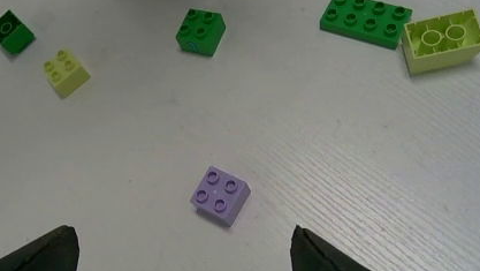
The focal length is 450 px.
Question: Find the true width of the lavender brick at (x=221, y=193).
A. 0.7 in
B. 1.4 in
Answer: B

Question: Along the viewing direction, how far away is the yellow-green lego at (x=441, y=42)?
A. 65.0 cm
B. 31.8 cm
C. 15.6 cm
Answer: B

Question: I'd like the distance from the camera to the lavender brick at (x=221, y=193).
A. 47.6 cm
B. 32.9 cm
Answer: B

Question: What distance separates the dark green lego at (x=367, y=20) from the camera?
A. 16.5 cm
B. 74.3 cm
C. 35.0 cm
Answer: C

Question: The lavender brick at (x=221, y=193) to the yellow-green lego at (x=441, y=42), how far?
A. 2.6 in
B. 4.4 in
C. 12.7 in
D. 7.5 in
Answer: D

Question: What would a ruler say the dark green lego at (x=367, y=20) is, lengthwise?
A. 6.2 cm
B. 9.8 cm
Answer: A

